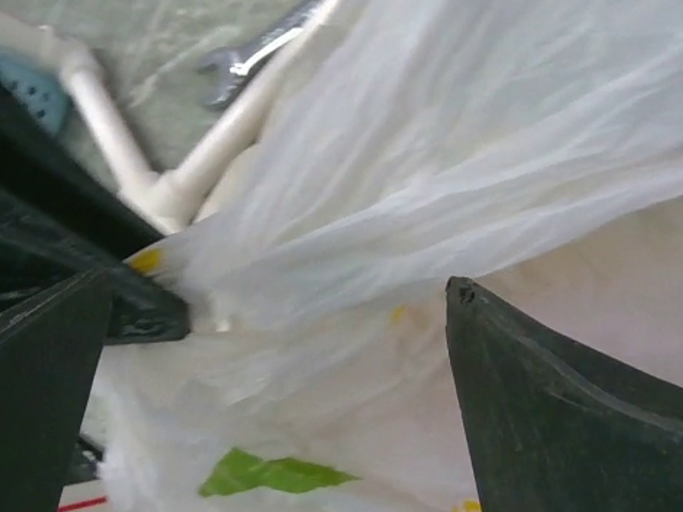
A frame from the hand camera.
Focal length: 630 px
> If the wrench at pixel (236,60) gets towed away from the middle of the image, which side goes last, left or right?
right
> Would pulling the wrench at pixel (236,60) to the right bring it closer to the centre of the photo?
yes
